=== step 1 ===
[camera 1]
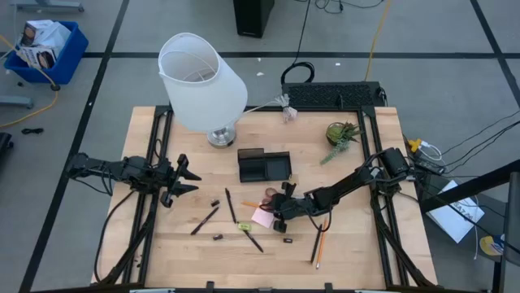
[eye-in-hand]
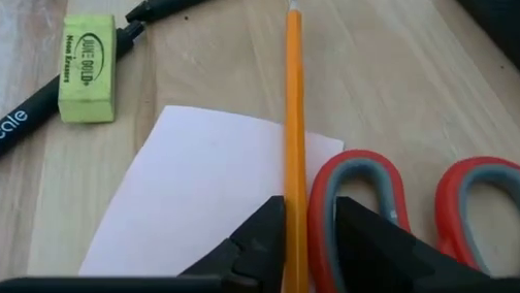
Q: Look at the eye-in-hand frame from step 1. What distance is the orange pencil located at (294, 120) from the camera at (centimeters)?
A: About 12.5 cm.
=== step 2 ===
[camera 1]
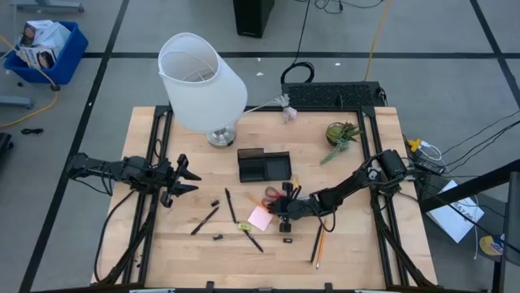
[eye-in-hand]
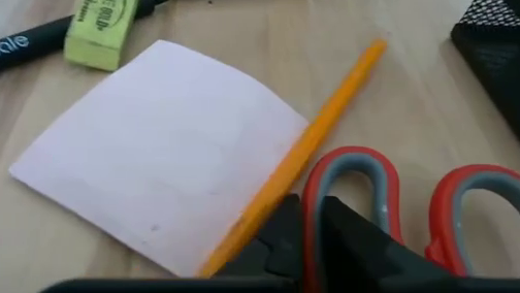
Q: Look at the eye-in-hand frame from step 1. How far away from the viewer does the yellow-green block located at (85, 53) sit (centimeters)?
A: About 14.4 cm.
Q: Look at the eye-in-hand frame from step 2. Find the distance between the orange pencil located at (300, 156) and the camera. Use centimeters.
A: About 9.6 cm.
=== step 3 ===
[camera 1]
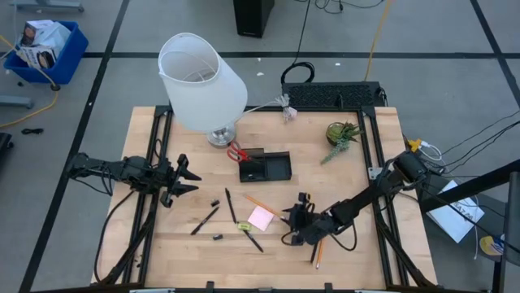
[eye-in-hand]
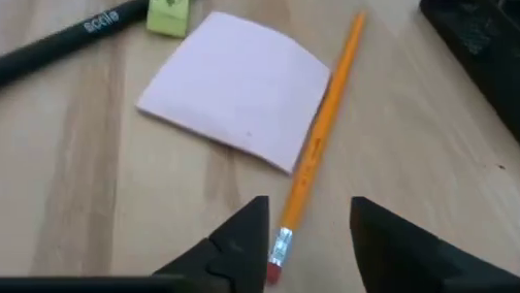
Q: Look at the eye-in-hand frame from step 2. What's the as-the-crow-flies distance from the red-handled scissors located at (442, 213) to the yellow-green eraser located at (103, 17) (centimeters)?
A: About 12.2 cm.
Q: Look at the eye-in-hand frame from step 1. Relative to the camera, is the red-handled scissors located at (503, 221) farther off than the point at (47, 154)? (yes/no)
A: No.
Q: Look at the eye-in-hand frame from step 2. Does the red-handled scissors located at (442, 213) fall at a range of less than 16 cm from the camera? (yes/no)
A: Yes.
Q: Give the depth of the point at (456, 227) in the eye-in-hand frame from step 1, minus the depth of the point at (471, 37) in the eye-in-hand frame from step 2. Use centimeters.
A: -4.7 cm.
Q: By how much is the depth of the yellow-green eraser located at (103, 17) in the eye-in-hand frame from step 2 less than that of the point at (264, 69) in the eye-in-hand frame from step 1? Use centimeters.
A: 3.4 cm.
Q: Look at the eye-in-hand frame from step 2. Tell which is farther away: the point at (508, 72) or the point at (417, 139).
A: The point at (508, 72).
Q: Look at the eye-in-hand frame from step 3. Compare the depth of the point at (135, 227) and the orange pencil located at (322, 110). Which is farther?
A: The orange pencil located at (322, 110).
